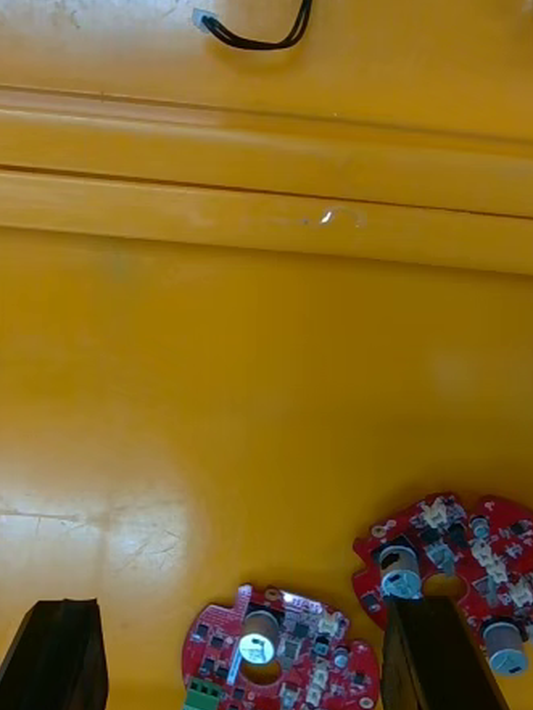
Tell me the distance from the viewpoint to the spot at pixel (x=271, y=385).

10.1 inches

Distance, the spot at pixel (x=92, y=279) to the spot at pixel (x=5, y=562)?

5.5 inches

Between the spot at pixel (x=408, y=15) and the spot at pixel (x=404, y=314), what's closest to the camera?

the spot at pixel (x=408, y=15)

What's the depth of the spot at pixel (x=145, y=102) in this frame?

8.5 inches

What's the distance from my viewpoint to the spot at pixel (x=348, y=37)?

8.3 inches

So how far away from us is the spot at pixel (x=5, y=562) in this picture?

11.3 inches

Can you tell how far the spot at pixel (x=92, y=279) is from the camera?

9.4 inches

